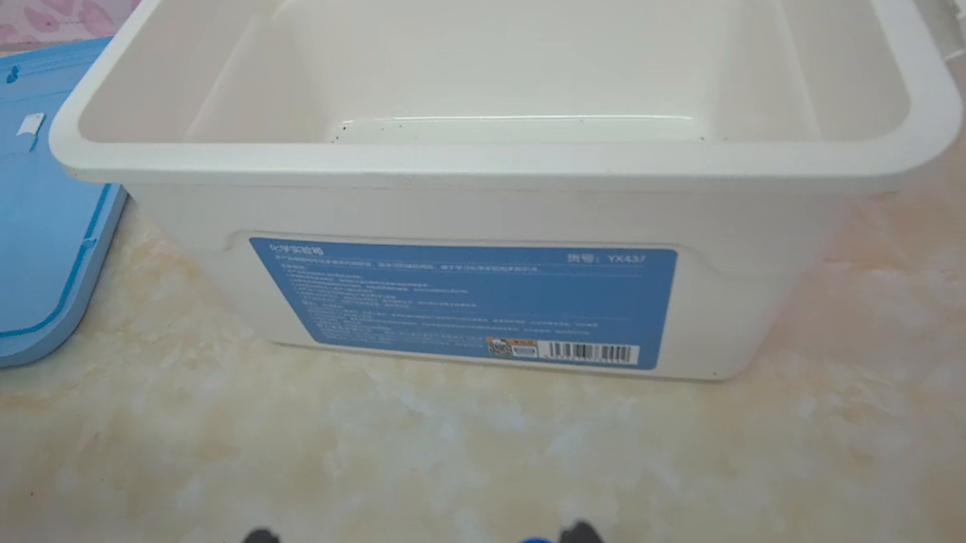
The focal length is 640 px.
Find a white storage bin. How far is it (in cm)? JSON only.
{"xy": [503, 103], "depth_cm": 45.9}
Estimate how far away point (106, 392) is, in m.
0.387
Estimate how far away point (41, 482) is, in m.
0.356
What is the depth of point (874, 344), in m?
0.320
